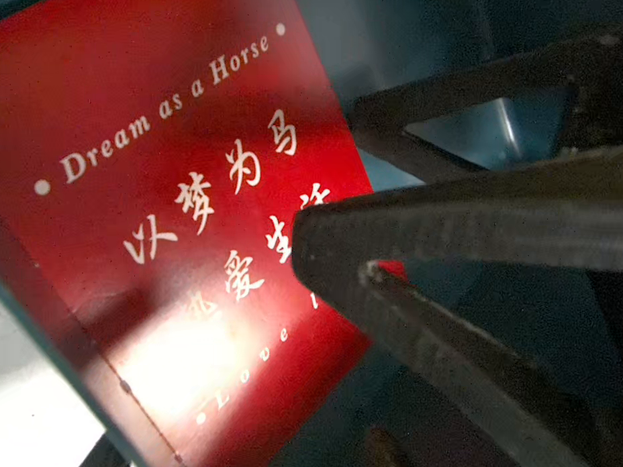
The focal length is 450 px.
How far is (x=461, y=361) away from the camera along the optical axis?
0.086 m

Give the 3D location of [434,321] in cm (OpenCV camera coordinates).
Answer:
(2.1, 1.4, 8.8)

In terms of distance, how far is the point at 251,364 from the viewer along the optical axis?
0.139m

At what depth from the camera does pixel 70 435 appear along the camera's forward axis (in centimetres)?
11.6

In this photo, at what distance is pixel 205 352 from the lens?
129mm

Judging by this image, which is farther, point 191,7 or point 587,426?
point 191,7

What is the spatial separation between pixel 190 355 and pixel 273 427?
0.039 metres

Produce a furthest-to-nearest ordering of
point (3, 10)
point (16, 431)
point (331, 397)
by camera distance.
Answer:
point (331, 397) > point (16, 431) > point (3, 10)

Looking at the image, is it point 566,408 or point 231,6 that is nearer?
point 566,408

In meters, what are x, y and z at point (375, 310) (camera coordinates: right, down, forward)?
(0.011, 0.013, 0.088)

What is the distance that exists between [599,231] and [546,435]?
3.4 cm

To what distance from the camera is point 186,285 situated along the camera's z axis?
0.122 m

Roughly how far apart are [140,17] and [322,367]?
0.115 m

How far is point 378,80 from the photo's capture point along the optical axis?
0.521 feet

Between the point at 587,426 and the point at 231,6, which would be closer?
the point at 587,426

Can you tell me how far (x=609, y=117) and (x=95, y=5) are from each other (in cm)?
13.9

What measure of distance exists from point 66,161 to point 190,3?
0.050 meters

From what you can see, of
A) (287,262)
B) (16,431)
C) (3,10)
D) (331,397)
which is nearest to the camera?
(3,10)

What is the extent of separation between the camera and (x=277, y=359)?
5.74 inches

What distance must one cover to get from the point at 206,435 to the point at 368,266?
0.078 m

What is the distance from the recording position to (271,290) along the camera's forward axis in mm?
141

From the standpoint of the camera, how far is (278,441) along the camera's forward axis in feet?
0.492

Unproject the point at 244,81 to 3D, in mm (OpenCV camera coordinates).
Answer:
(-19, -41, 124)
